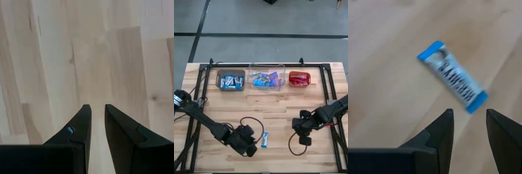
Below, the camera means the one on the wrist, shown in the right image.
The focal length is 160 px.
the candy at 451,82 z distance from camera: 17.8 centimeters
